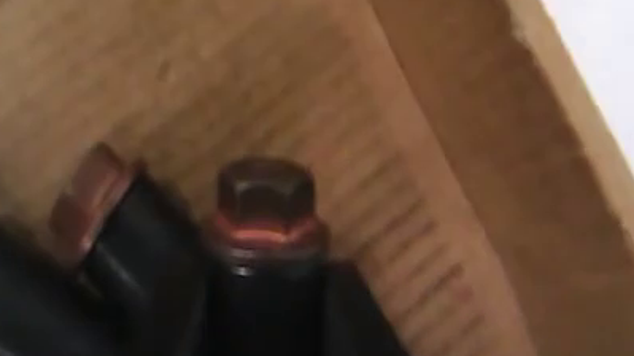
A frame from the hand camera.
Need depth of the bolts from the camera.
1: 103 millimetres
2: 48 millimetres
1

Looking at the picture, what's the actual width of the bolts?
14 millimetres

